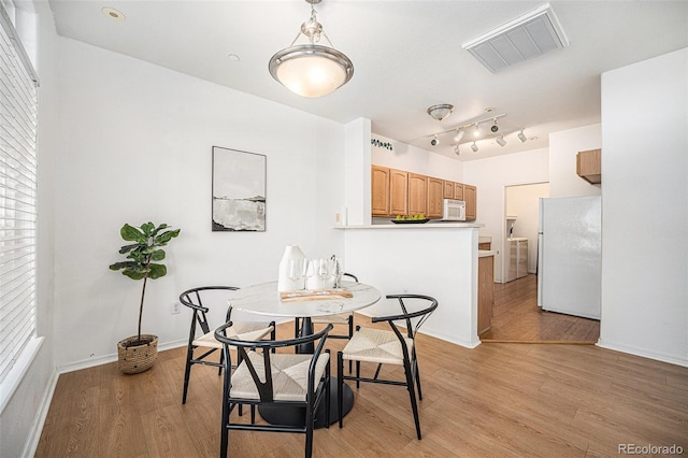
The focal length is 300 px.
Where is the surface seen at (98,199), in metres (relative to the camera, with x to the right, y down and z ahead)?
(-2.05, -0.25, 2.51)

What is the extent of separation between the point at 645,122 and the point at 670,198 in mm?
711

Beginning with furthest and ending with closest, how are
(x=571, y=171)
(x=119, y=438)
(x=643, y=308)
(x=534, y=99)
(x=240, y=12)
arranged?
1. (x=571, y=171)
2. (x=534, y=99)
3. (x=643, y=308)
4. (x=240, y=12)
5. (x=119, y=438)

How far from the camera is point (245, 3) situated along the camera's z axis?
6.69 ft

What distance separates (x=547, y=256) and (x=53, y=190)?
212 inches

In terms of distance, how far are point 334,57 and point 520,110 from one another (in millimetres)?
3224

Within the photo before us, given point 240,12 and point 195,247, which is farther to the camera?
point 195,247

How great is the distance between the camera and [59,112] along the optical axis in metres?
2.35

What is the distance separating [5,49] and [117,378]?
2.16m

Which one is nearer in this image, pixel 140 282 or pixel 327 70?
pixel 327 70

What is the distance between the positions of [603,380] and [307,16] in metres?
3.47

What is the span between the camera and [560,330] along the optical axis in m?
3.36

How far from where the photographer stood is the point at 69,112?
239cm

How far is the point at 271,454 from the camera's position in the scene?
5.07 ft

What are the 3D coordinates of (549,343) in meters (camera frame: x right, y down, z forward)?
(2.03, 1.13, 2.97)

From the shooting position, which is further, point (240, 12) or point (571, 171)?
point (571, 171)

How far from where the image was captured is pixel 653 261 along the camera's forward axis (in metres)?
2.65

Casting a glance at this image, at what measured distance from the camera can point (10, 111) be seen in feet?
4.86

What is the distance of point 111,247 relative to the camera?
2.55m

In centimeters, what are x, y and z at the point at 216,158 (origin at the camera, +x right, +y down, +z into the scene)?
(-132, -73, 312)

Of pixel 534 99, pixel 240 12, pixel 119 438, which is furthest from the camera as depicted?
pixel 534 99

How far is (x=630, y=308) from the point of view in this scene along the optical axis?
276 centimetres

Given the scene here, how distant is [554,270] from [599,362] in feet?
5.89
